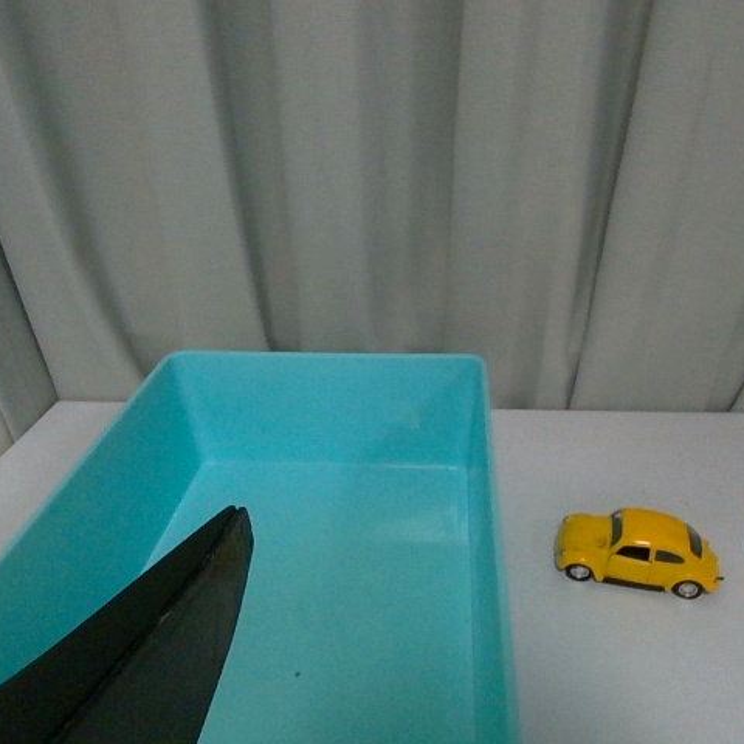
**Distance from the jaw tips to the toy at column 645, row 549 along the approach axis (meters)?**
roughly 0.207 m

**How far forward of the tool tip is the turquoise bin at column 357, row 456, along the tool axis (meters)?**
roughly 0.326 m

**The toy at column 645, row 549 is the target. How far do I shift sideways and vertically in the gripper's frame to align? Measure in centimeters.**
right: 12.6 cm / down: 21.8 cm

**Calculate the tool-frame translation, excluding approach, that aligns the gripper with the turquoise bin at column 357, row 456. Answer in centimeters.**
left: 7.0 cm / down: 23.4 cm

